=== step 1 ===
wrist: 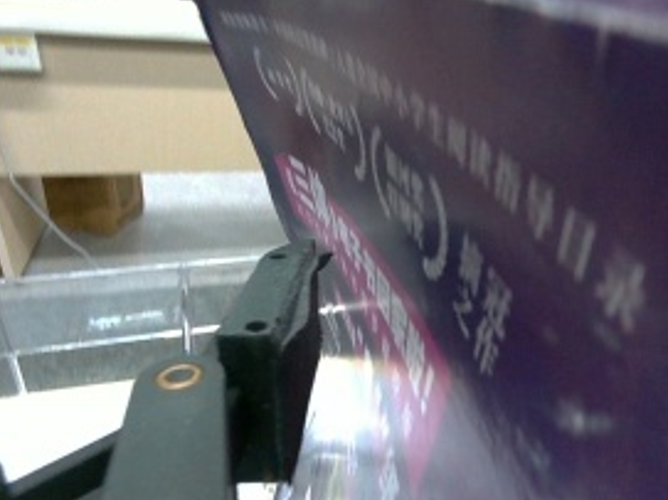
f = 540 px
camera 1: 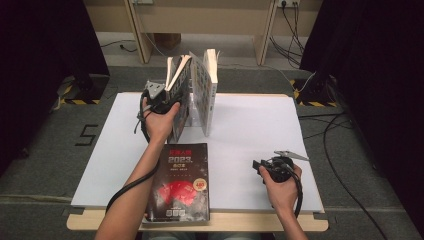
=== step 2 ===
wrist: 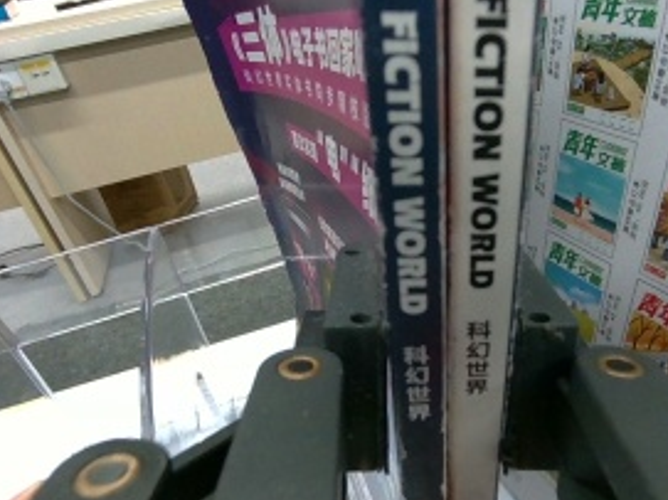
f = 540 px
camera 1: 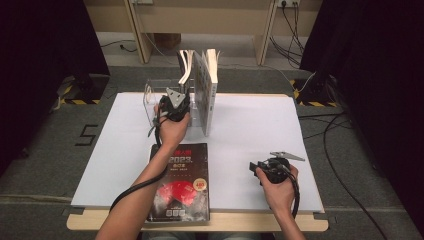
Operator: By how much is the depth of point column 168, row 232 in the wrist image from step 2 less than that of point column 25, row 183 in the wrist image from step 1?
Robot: 1.38 m
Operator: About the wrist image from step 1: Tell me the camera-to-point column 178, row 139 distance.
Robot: 1.46 m
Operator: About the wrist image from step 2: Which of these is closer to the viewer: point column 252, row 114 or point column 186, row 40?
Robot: Point column 252, row 114
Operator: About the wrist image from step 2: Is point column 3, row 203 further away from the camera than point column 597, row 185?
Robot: Yes
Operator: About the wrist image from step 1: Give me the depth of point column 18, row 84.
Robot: 1.32 m
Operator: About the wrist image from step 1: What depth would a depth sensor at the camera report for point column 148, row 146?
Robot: 1.45 m
